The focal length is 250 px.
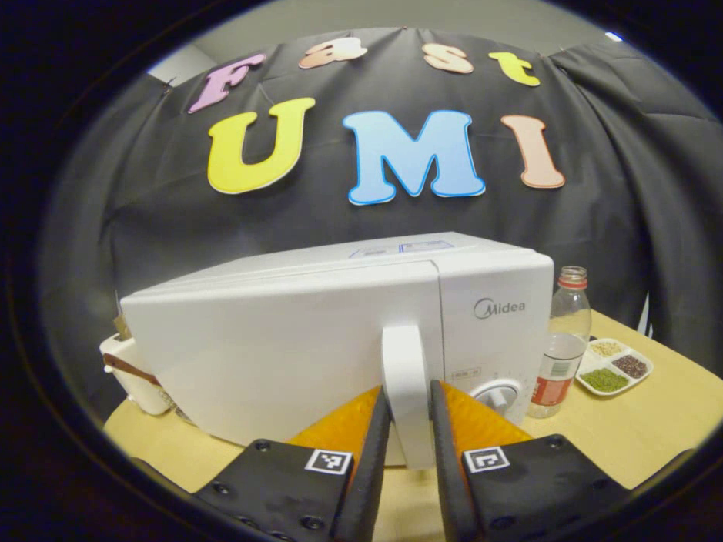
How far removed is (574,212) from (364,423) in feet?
2.673

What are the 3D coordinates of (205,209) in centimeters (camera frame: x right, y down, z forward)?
(-48.2, -20.6, 61.8)

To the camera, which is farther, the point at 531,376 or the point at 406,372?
the point at 531,376

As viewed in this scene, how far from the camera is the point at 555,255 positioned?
54.6cm

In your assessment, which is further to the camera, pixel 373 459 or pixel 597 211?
pixel 597 211

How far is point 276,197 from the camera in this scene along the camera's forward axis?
622mm

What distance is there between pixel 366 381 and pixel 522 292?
0.394ft

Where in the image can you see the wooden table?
[654, 426]

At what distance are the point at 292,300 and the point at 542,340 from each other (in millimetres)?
172

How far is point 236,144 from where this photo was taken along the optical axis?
59.9 cm

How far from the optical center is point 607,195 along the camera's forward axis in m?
0.471

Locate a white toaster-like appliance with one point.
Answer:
(127, 372)

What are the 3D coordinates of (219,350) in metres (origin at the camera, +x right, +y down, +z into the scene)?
(-0.114, 0.067, 0.159)

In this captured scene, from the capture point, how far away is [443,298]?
13.3 centimetres

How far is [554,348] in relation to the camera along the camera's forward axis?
0.634 ft

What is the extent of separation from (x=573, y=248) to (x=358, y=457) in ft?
2.606

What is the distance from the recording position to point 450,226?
2.014 feet

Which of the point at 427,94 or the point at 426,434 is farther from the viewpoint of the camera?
the point at 427,94

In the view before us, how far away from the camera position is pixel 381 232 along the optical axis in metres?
0.635

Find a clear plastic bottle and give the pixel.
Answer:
[566,341]
